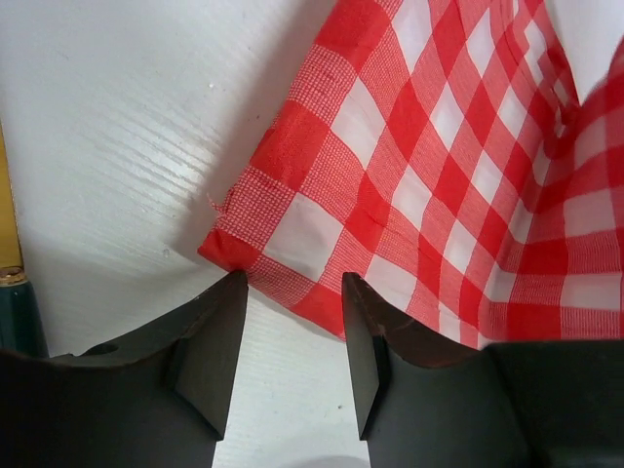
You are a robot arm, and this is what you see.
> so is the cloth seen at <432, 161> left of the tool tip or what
No.
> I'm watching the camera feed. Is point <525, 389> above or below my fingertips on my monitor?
Below.
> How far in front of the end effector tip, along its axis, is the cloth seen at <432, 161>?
9.3 centimeters.
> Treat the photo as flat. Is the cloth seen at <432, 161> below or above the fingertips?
Above.
